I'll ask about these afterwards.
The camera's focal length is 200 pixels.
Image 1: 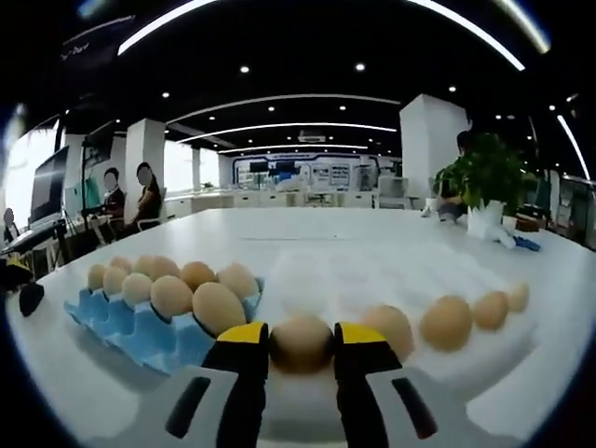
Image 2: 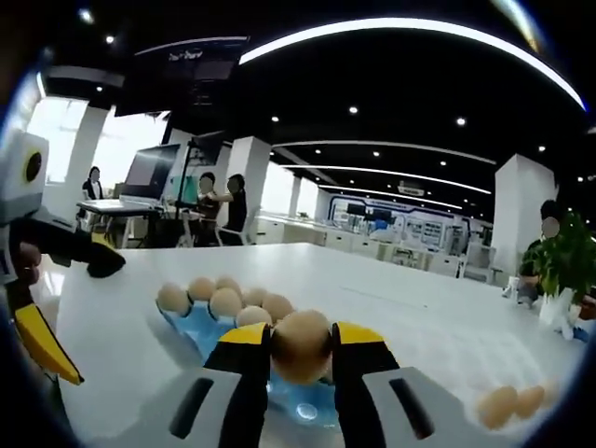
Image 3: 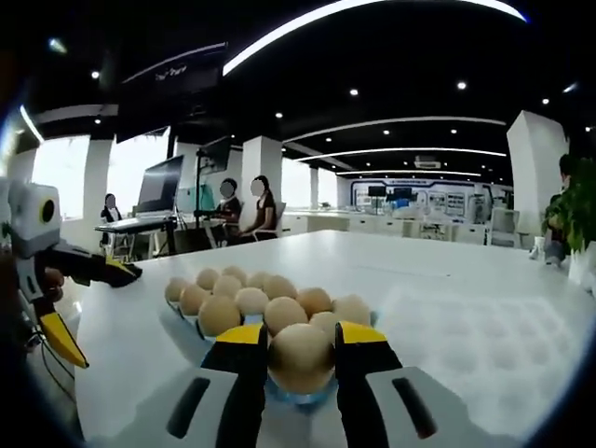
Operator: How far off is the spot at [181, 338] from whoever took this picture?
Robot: 17 cm
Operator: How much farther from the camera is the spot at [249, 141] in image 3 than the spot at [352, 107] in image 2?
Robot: 208 cm
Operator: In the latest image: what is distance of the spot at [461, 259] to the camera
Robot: 48 cm
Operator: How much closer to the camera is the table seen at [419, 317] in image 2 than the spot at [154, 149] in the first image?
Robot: 302 cm
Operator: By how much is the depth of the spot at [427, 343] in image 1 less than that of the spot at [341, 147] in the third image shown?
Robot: 542 cm
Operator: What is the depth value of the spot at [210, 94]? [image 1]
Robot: 292 cm
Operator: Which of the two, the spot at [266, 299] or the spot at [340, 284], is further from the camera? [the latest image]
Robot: the spot at [340, 284]
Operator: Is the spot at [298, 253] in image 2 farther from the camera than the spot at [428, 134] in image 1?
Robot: no
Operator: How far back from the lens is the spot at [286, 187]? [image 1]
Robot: 291 cm
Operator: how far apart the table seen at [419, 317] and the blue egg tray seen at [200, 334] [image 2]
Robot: 41 cm
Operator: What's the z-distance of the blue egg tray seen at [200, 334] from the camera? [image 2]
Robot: 16 cm
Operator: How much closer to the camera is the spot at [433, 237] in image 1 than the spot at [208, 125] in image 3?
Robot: 321 cm
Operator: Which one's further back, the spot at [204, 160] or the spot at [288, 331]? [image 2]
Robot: the spot at [204, 160]
